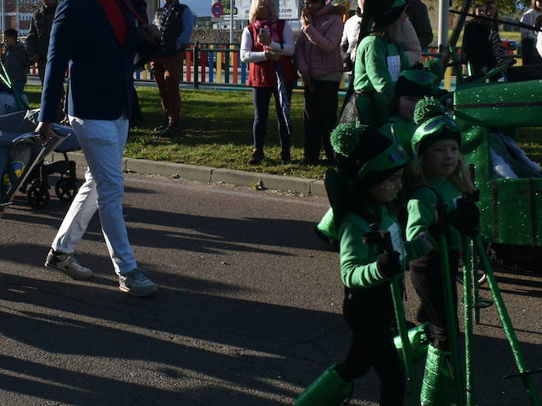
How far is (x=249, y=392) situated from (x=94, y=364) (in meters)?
0.83

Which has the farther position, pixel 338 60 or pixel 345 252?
pixel 338 60

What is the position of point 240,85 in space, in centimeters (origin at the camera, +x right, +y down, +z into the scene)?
(-64, -252, 1831)

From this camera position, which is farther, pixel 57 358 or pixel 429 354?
pixel 57 358

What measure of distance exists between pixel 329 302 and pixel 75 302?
5.05 feet

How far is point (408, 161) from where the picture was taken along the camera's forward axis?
350cm

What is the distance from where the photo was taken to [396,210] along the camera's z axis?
11.5 feet

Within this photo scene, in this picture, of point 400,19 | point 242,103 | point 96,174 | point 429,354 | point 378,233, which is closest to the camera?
point 378,233

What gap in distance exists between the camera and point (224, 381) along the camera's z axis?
4.16 m

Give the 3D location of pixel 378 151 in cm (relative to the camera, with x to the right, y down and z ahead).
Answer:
(38, -18, 309)

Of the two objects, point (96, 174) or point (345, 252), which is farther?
point (96, 174)

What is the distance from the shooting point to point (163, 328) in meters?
4.83

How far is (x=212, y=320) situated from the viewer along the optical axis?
16.3 ft

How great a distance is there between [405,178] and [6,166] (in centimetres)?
281

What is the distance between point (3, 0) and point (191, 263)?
2745 inches

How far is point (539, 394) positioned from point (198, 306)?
1.97 meters

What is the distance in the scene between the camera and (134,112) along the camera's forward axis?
536 cm

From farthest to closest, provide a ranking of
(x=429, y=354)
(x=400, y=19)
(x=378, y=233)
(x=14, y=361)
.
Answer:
(x=400, y=19) > (x=14, y=361) > (x=429, y=354) > (x=378, y=233)

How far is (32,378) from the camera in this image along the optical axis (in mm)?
4125

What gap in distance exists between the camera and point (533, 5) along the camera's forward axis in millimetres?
13402

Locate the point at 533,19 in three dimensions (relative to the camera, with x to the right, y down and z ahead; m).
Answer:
(4.02, -2.85, 13.59)

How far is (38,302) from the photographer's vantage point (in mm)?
5216

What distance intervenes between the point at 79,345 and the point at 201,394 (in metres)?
0.89
